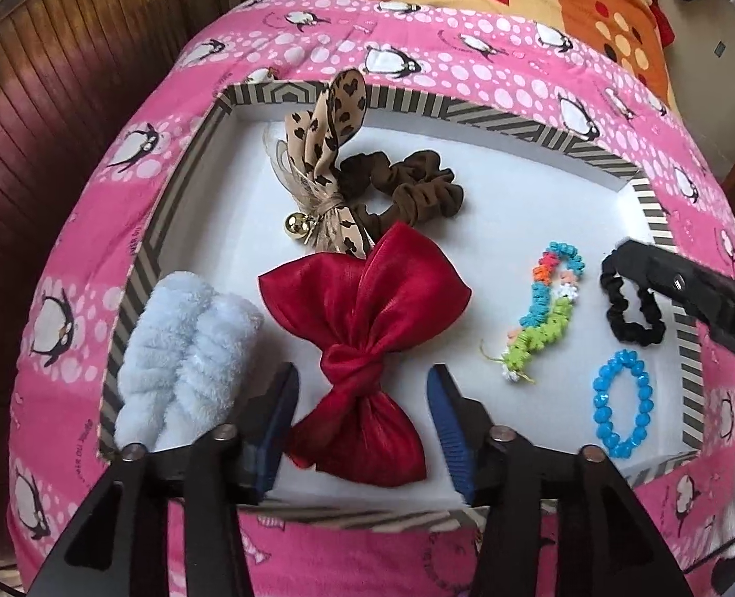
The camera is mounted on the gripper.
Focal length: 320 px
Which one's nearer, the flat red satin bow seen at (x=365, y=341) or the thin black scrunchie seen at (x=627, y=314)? The flat red satin bow.
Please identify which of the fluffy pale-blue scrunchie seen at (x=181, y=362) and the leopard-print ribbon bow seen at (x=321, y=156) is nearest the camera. The fluffy pale-blue scrunchie.
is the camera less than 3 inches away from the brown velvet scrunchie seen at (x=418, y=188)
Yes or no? No.
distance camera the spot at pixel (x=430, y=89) About 8.8 inches.
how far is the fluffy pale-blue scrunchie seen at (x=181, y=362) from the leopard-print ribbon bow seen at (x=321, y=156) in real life About 4.6 inches.
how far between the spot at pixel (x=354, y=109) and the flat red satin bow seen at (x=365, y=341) About 4.4 inches.
